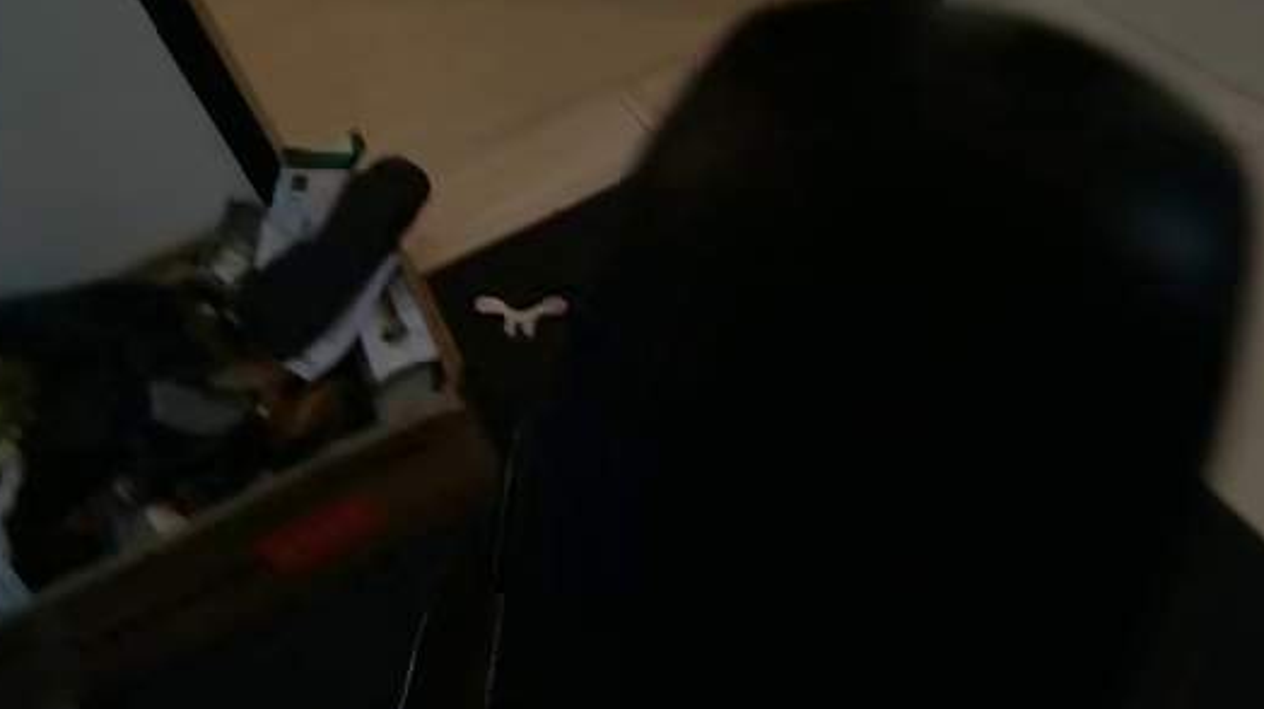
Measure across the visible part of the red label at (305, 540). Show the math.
Physical span ~ 9.0 cm
Edge pixels: (265, 560), (376, 507)
Apparent span = sqrt((376 - 265)**2 + (560 - 507)**2) = 123 px
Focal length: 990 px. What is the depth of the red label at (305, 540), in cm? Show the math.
Depth = focal length * physical span / apparent span = 990 * 9.0 / 123 = 72.4 cm
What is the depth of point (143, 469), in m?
0.72
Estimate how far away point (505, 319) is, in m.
0.99
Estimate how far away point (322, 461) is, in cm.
69.7
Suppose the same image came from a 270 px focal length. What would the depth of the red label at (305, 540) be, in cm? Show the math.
Depth = focal length * physical span / apparent span = 270 * 9.0 / 123 = 19.8 cm
